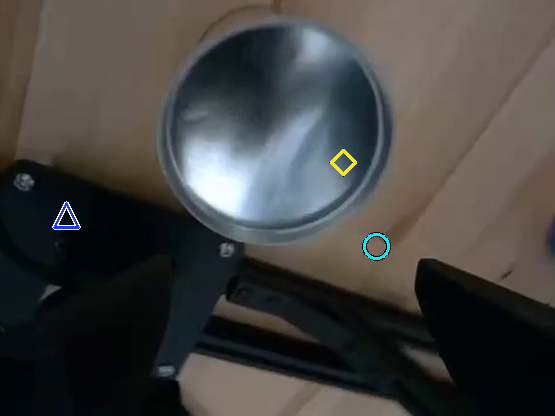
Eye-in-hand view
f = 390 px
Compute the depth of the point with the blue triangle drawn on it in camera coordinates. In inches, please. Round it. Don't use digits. seven inches
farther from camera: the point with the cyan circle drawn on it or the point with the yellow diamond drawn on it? the point with the cyan circle drawn on it
